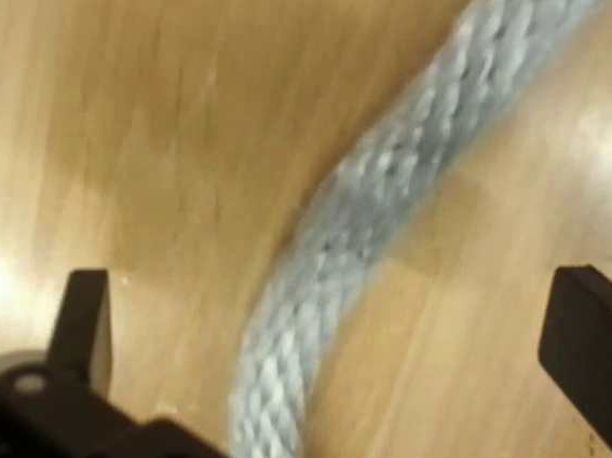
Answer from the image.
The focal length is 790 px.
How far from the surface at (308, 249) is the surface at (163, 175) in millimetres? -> 33
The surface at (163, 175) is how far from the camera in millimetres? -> 154
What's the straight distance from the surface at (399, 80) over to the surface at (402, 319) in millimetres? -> 52
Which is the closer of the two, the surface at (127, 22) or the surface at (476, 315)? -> surface at (127, 22)
